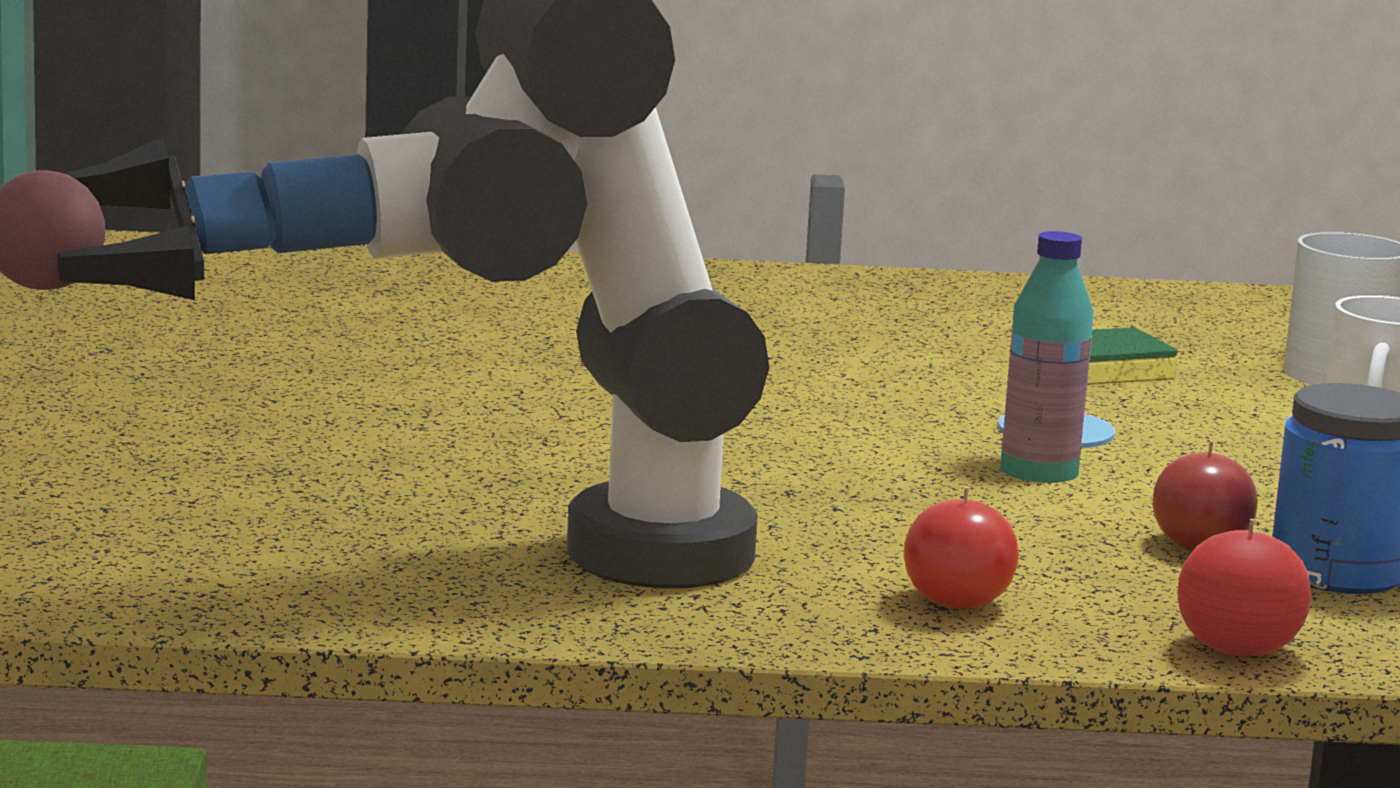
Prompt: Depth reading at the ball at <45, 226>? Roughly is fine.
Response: roughly 1.5 meters

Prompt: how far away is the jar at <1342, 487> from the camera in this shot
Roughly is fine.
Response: roughly 1.7 meters

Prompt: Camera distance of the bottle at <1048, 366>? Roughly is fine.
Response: roughly 1.9 meters

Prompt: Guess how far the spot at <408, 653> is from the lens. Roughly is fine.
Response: roughly 1.6 meters

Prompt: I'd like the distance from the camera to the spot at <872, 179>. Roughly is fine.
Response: roughly 4.9 meters

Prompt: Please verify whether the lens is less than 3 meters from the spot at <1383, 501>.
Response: yes

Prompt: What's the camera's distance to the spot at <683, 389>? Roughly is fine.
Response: roughly 1.7 meters

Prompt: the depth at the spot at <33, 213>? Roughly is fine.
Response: roughly 1.5 meters

